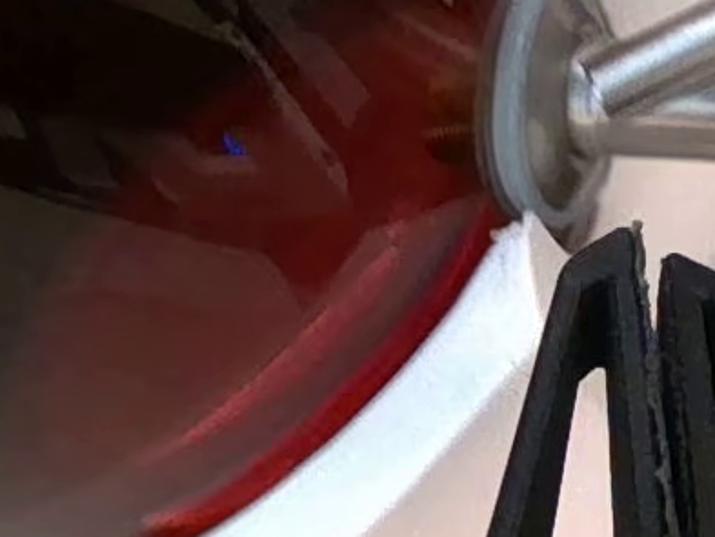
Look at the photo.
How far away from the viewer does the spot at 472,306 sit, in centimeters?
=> 15.2 centimeters
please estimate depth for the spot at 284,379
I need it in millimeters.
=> 147 millimeters
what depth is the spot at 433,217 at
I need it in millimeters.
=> 148 millimeters
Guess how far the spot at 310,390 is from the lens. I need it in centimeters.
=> 15.0 centimeters
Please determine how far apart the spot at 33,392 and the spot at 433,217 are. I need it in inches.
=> 2.0 inches
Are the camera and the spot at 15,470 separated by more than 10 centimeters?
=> yes
